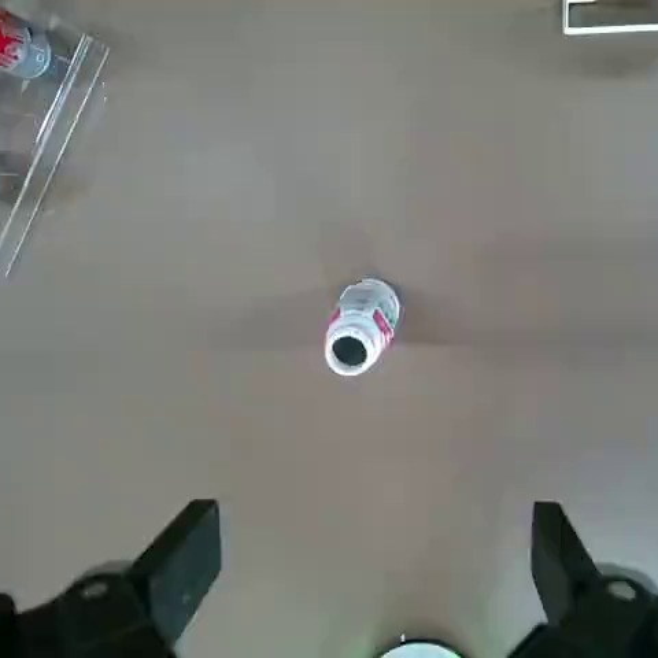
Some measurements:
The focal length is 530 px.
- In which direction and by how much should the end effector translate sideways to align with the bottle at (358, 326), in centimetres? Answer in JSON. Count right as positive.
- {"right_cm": -4}
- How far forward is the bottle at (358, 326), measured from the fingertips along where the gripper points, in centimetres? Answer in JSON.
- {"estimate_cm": 28}
